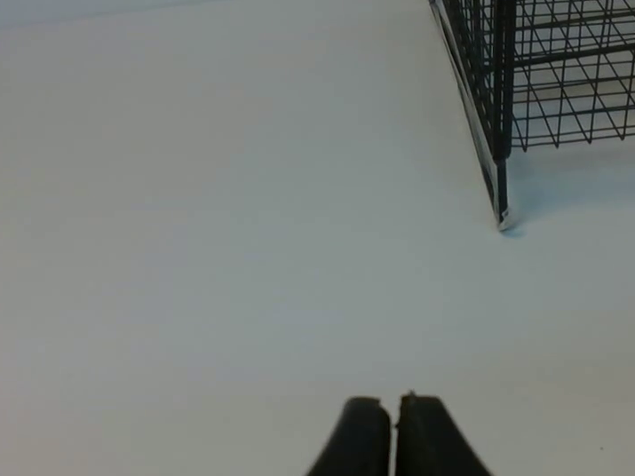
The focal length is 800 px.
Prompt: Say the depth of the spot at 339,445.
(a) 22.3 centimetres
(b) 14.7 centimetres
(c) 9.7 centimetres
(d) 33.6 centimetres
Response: c

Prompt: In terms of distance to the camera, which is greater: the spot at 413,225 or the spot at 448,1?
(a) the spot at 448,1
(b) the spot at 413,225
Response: a

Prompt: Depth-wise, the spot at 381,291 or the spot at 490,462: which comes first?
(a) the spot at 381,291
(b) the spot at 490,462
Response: b

